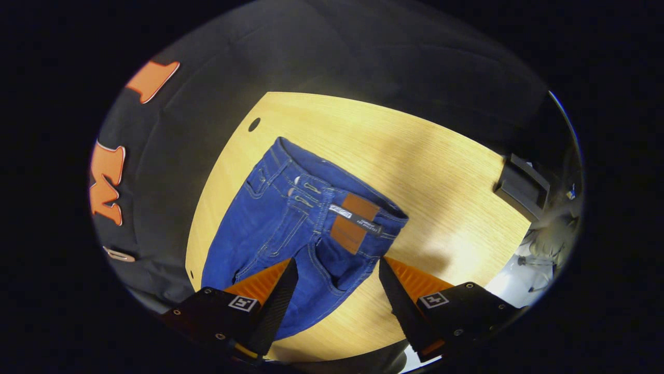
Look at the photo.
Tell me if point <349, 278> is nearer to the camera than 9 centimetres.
No
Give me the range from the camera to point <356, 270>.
16.5 centimetres
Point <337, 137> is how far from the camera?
24.7 centimetres
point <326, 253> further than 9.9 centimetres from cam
Yes
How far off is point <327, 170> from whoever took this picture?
22.8 centimetres
